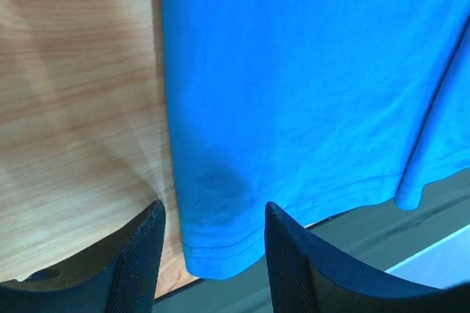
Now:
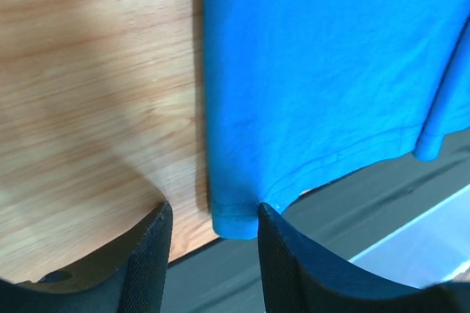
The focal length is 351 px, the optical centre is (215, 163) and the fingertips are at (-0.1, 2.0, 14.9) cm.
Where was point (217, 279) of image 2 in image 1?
[221, 304]
